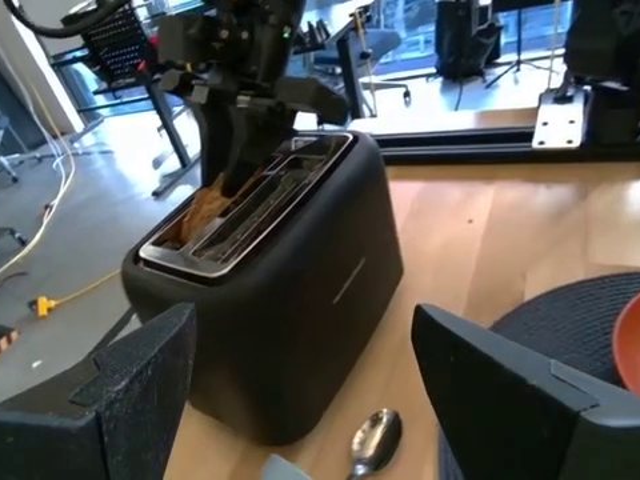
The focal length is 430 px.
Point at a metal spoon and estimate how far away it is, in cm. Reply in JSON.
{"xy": [375, 442], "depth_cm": 32.3}
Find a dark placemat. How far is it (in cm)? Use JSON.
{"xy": [559, 324], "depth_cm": 36.6}
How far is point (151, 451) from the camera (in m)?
0.077
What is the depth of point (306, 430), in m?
0.352
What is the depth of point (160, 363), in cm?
7.9
